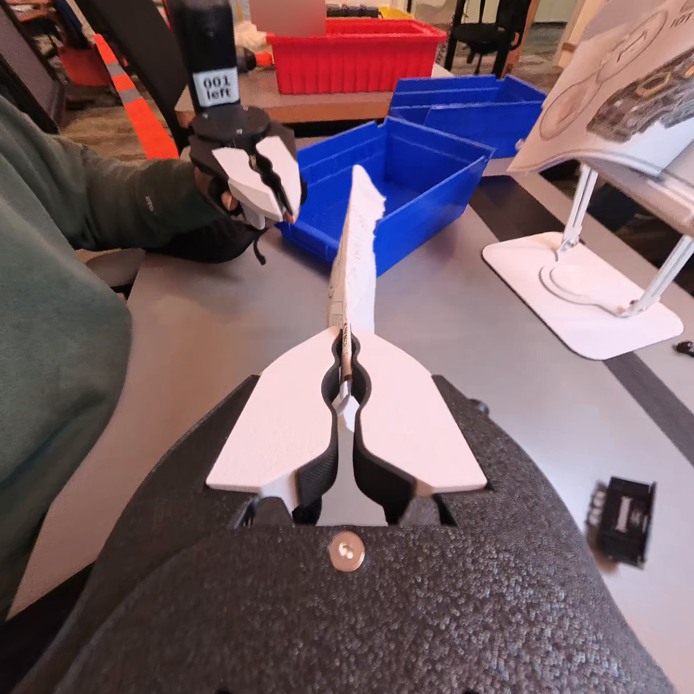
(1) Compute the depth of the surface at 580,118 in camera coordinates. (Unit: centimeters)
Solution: Close to 26.7 centimeters.
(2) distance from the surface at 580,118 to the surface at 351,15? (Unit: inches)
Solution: About 37.6 inches apart.
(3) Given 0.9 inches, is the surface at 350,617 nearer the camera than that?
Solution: No.
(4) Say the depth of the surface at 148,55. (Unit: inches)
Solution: Roughly 32.7 inches from the viewpoint.
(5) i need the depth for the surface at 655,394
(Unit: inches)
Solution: That's 12.2 inches.
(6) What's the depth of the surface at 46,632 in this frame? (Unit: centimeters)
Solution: Maybe 18.4 centimeters.
